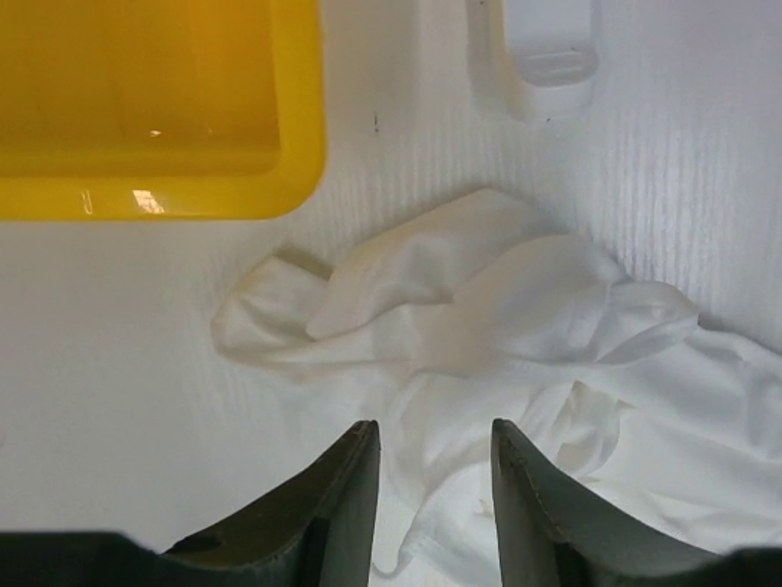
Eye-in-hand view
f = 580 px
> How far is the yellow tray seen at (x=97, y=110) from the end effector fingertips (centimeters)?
16.5
